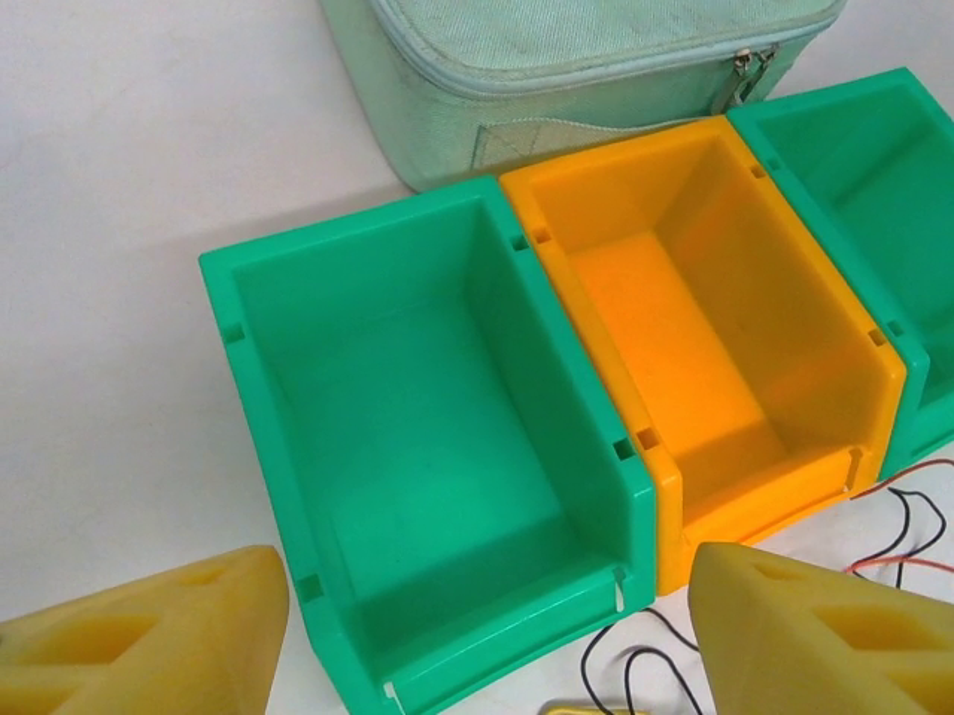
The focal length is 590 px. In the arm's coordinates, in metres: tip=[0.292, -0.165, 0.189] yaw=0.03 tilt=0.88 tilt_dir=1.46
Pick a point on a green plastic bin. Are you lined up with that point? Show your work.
Green plastic bin: at (458, 483)
Going straight down, the gripper lands at: (422, 603)
Error right in the picture ≈ 0.015 m
Error up in the picture ≈ 0.052 m
Picture right, in the arm's axes = (cos(yaw), sin(yaw)) = (cos(0.03), sin(0.03)) = (1.000, 0.030)
Picture up, in the arm's axes = (-sin(yaw), cos(yaw)) = (-0.030, 1.000)
Move = error right × picture right + error up × picture up = 0.015 × (1.000, 0.030) + 0.052 × (-0.030, 1.000) = (0.013, 0.052) m
Goal = tip + move = (0.292, -0.165) + (0.013, 0.052) = (0.305, -0.113) m
Length of the move = √(0.013² + 0.052²) = 0.054 m
Lined up (within 0.02 m)? 0.054 ≥ 0.02, so no
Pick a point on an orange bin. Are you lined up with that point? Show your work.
Orange bin: at (753, 379)
Going straight down, the gripper lands at: (422, 603)
Error right in the picture ≈ 0.165 m
Error up in the picture ≈ 0.106 m
Picture right, in the arm's axes = (cos(yaw), sin(yaw)) = (cos(0.03), sin(0.03)) = (1.000, 0.030)
Picture up, in the arm's axes = (-sin(yaw), cos(yaw)) = (-0.030, 1.000)
Move = error right × picture right + error up × picture up = 0.165 × (1.000, 0.030) + 0.106 × (-0.030, 1.000) = (0.162, 0.111) m
Goal = tip + move = (0.292, -0.165) + (0.162, 0.111) = (0.454, -0.054) m
Length of the move = √(0.162² + 0.111²) = 0.196 m
Lined up (within 0.02 m)? 0.196 ≥ 0.02, so no
